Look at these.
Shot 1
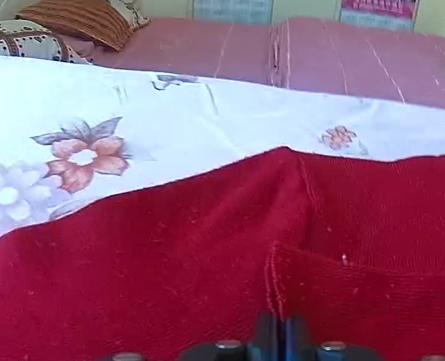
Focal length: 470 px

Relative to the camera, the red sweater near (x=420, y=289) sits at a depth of 180 millimetres.
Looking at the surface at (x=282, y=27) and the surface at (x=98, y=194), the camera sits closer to the surface at (x=98, y=194).
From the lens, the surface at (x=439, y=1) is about 2105 millimetres away.
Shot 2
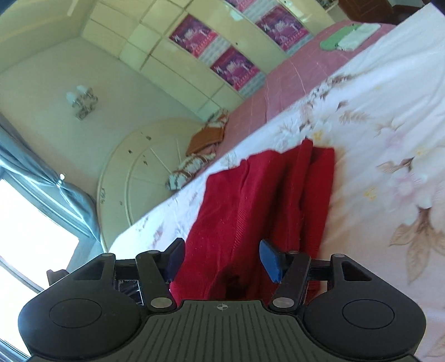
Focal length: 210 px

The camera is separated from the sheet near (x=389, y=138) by 148 millimetres.
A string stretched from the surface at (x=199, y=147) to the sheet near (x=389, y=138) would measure 1603 millimetres.
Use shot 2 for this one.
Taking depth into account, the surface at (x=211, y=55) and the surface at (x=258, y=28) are 600 millimetres apart.
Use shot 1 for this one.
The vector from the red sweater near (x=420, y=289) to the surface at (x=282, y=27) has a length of 1602 millimetres.
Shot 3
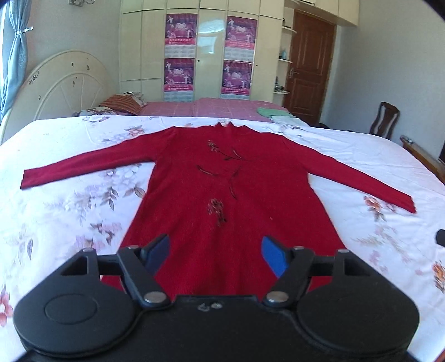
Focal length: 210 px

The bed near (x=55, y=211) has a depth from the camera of 289 millimetres.
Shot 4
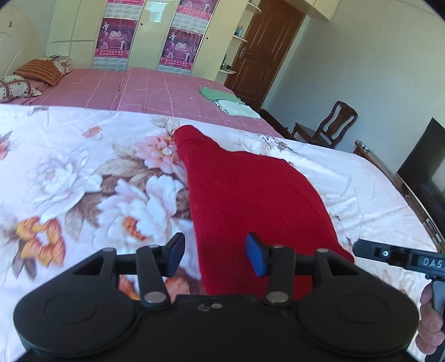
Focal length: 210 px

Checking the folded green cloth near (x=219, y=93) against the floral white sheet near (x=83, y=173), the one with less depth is the floral white sheet.
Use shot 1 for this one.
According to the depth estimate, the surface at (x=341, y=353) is 98 millimetres from the camera.
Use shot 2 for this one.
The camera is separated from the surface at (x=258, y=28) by 1626 millimetres.
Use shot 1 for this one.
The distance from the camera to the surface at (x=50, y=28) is 1332 millimetres.
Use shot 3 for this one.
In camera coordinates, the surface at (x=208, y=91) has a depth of 2427 millimetres.
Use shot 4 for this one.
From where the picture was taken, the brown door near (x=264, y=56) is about 2608 millimetres away.
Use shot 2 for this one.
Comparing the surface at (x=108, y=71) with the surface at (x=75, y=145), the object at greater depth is the surface at (x=108, y=71).
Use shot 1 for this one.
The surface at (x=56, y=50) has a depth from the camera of 1163 millimetres.
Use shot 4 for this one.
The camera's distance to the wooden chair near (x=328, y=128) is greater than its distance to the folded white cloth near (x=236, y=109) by 963 millimetres.
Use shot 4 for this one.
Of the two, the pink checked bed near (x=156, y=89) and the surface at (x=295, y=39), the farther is the surface at (x=295, y=39).
